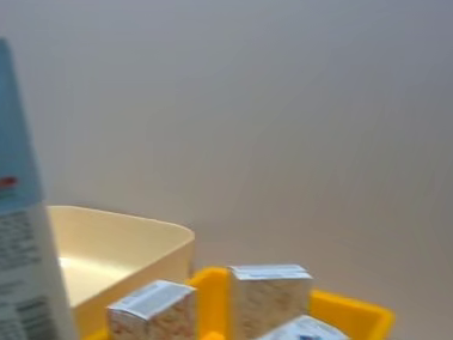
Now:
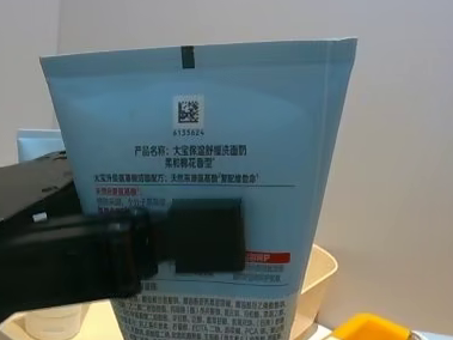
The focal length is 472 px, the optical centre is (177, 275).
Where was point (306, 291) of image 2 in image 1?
[166, 258]
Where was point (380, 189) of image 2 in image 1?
[214, 166]
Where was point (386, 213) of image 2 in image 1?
[222, 185]
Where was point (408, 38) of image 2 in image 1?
[204, 41]
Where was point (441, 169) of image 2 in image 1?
[252, 141]
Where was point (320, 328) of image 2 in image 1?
hidden
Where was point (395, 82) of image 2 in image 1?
[203, 77]
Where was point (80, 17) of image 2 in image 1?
out of view
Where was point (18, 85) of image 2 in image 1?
out of view
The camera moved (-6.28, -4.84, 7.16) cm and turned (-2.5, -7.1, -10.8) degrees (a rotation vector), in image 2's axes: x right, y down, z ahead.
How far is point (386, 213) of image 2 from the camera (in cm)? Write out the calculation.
In image 1: (222, 185)
Lens distortion: small
With the camera's turn undone = (222, 185) rotated by (2.5, 7.1, 10.8) degrees = (301, 177)
Shift in x = 301 - 386 = -85 px
Pixels from centre = 301 - 177 = 124 px
Depth = (focal length * move right - pixels from centre * move ahead) / shift = (472 * (-6.28) - 124 * 7.16) / (-85) = (-2964.16 - 887.84) / (-85) = -3852 / (-85) = 45.3 cm
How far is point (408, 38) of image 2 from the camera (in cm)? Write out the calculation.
In image 1: (204, 41)
Lens distortion: small
With the camera's turn undone = (204, 41) rotated by (2.5, 7.1, 10.8) degrees = (312, 25)
Shift in x = 312 - 408 = -96 px
Pixels from centre = 312 - 177 = 135 px
Depth = (focal length * move right - pixels from centre * move ahead) / shift = (472 * (-6.28) - 135 * 7.16) / (-96) = (-2964.16 - 966.6) / (-96) = -3930.76 / (-96) = 40.9 cm
